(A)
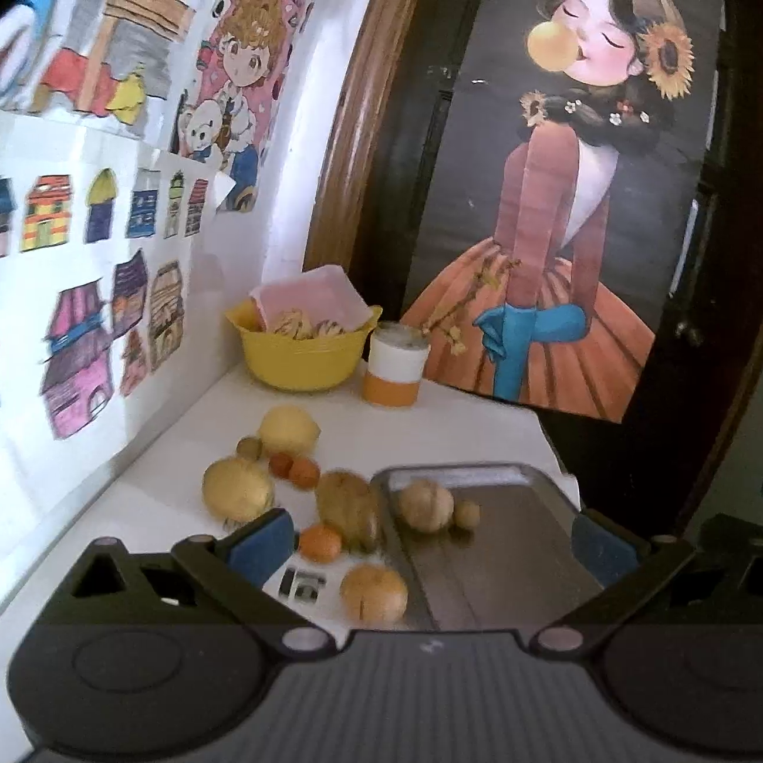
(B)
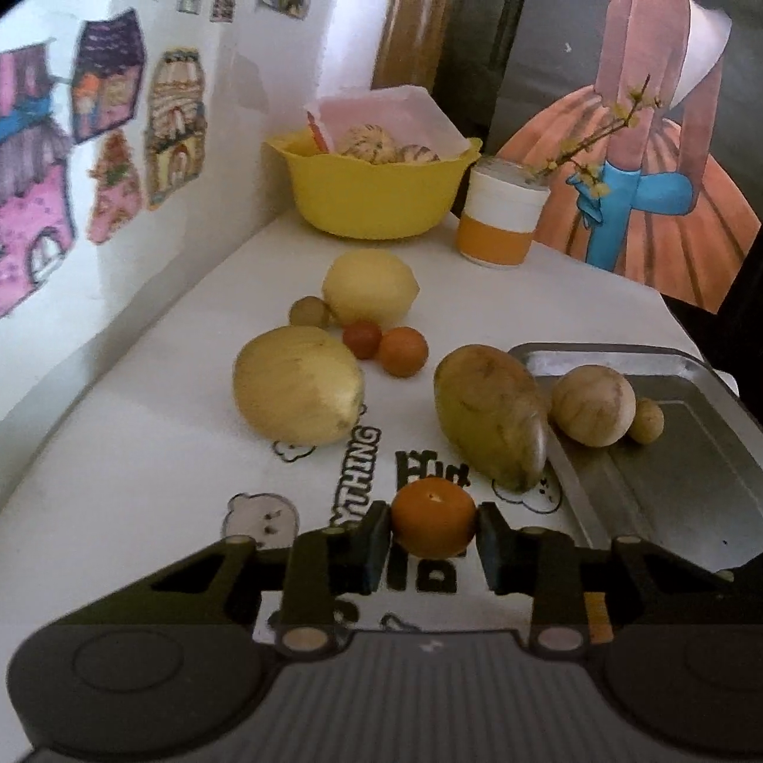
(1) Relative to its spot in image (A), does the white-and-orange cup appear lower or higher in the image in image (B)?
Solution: Higher
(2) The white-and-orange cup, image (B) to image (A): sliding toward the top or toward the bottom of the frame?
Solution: Toward the bottom
